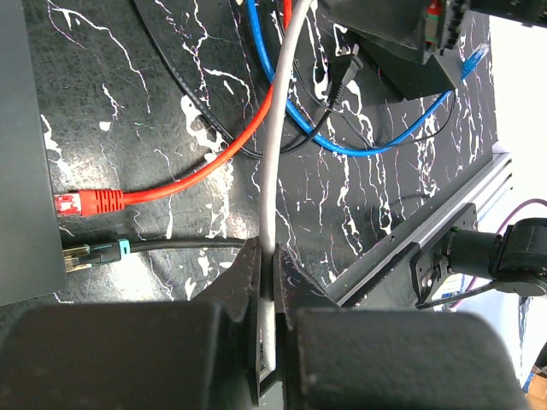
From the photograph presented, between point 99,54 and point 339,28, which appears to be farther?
point 339,28

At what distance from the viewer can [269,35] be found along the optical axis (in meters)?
0.261

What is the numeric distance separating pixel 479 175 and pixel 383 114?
11.94 inches

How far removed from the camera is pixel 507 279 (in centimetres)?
39.0

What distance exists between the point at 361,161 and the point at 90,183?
255 millimetres

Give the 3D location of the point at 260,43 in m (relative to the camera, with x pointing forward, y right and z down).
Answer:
(0.244, -0.011, -0.121)

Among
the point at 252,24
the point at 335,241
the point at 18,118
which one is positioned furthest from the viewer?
the point at 335,241

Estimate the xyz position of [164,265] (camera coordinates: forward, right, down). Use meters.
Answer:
(0.220, -0.073, 0.038)

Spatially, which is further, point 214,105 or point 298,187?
point 298,187

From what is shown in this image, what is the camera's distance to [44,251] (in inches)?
6.12

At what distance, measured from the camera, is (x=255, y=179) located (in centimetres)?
26.2

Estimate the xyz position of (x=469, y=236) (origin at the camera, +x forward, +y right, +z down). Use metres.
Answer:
(0.448, 0.264, 0.038)

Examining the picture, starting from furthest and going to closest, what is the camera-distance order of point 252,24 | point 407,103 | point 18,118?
point 407,103 → point 252,24 → point 18,118

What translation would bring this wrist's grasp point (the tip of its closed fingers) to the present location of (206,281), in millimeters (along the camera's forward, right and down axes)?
(92, -48, 34)

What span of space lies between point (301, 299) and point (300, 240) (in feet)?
0.701

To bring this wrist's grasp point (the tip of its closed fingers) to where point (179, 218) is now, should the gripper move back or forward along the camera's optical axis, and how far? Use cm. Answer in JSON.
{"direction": "forward", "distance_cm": 7.5}

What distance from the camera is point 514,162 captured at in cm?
65.4

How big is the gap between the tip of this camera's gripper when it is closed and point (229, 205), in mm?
107

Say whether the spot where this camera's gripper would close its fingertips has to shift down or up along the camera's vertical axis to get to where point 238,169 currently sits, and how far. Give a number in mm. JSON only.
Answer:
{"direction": "up", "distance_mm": 48}

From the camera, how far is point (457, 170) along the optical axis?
501 millimetres

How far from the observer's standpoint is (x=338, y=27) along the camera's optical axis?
311 millimetres

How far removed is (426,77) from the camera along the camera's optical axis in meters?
0.343

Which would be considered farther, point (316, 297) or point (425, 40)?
point (425, 40)

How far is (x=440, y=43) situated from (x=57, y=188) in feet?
0.807

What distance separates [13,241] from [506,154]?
77.3 centimetres

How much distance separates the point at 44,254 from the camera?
0.156m

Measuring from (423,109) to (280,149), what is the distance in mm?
249
